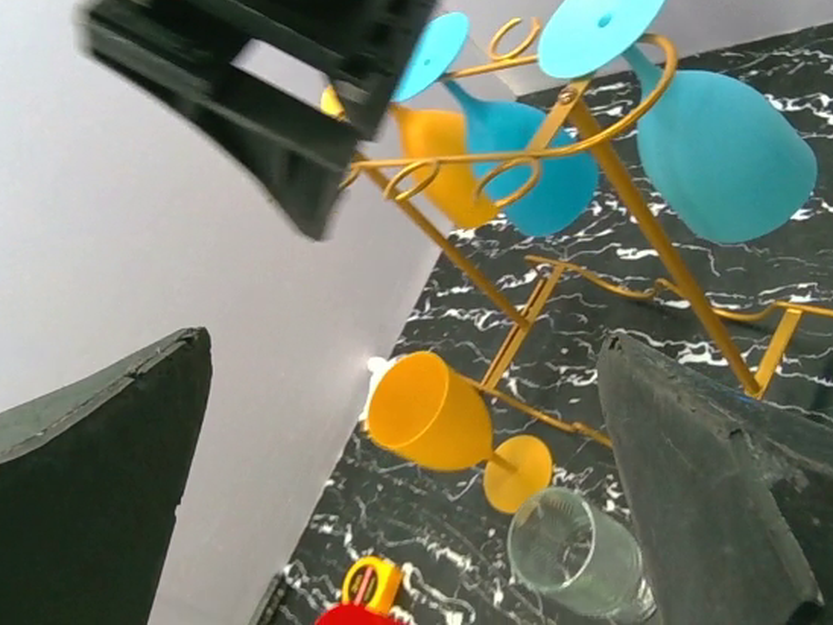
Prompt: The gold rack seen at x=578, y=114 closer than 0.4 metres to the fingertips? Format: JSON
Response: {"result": true}

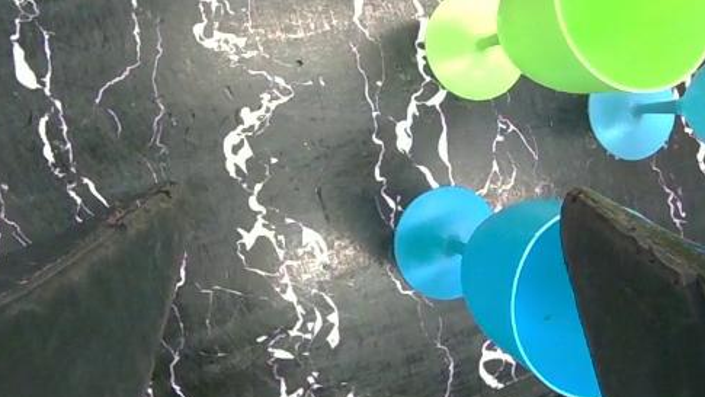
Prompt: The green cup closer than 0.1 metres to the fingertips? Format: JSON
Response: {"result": false}

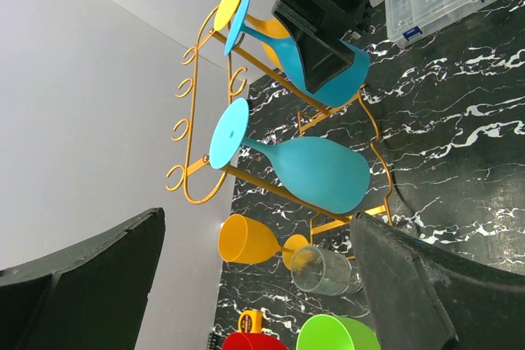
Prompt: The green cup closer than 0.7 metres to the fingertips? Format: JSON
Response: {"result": true}

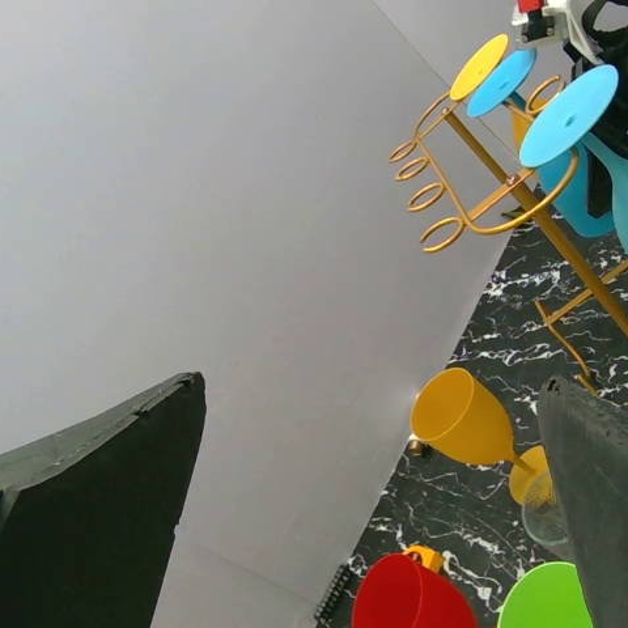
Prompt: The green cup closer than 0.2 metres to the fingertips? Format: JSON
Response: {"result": false}

